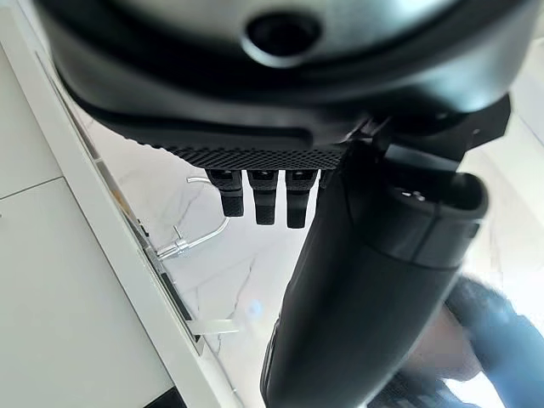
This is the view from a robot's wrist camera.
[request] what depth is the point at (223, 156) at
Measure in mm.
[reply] 92 millimeters.
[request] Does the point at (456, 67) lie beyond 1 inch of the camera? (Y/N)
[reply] Y.
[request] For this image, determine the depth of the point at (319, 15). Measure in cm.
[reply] 4 centimeters.
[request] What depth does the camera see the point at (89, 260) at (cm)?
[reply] 41 centimeters.
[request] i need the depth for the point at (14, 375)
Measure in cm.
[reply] 35 centimeters.
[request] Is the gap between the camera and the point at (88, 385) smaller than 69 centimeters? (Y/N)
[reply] Y.
